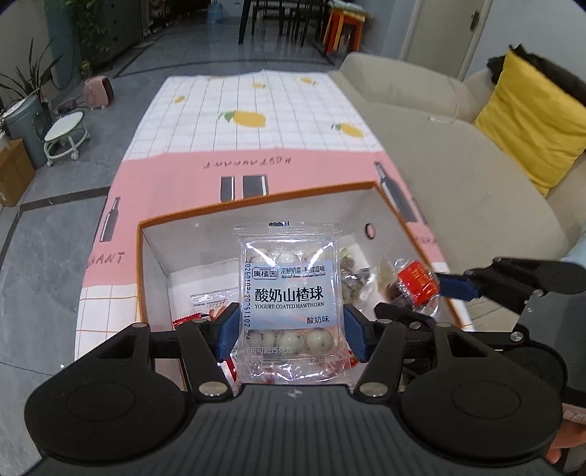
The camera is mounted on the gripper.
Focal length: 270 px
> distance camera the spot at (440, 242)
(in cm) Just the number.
46
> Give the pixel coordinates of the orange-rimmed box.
(154, 264)
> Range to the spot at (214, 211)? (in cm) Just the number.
28
